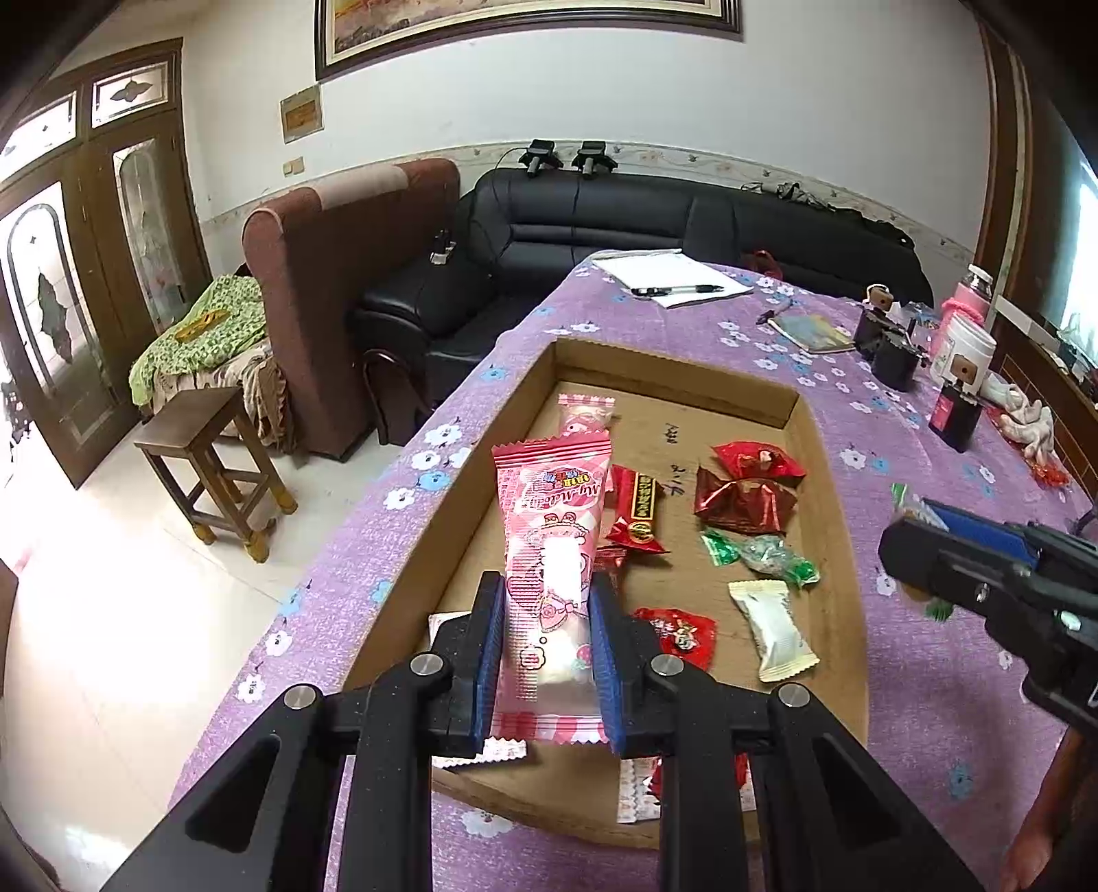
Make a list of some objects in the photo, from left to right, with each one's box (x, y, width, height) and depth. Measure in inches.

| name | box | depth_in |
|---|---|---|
| wooden stool | [135, 388, 163, 175] | 32.5 |
| cardboard box | [345, 338, 523, 509] | 12.2 |
| black leather sofa | [349, 169, 584, 246] | 53.6 |
| white notebook | [592, 252, 159, 55] | 21.1 |
| red wrapped candy | [593, 545, 36, 53] | 7.8 |
| red wrapped candy | [607, 465, 59, 89] | 8.9 |
| red wrapped candy | [633, 608, 83, 62] | 6.6 |
| brown wrapped candy | [694, 466, 103, 69] | 8.4 |
| red wrapped candy | [713, 441, 93, 45] | 9.7 |
| white wrapped candy | [728, 580, 91, 103] | 6.2 |

